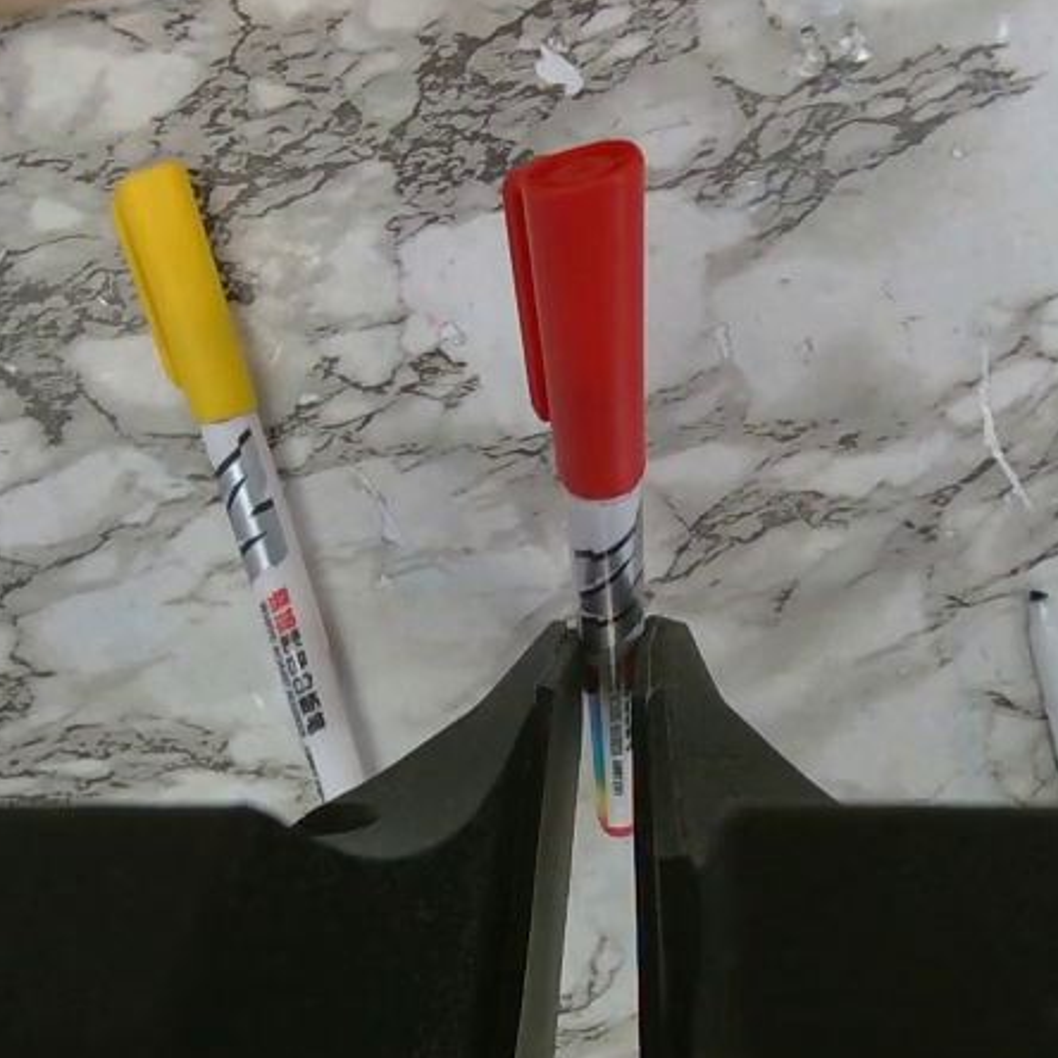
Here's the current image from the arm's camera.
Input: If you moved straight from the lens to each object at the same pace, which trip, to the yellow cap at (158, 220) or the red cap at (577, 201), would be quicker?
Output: the red cap
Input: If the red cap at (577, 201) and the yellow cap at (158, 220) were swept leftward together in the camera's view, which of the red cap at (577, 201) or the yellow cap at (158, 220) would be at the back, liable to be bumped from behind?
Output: the red cap
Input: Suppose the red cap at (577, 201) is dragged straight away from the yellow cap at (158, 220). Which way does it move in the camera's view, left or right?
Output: right
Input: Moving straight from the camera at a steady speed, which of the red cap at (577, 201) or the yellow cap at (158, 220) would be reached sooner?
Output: the red cap
